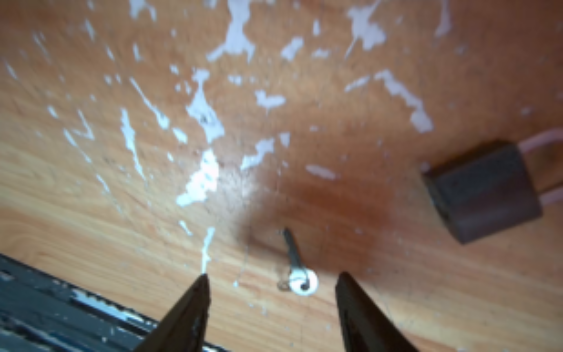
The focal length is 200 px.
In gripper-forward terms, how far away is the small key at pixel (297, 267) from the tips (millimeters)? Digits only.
16
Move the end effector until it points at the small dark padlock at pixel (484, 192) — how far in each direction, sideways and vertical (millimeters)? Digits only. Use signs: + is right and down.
[82, -46]
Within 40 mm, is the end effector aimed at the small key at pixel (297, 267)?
yes
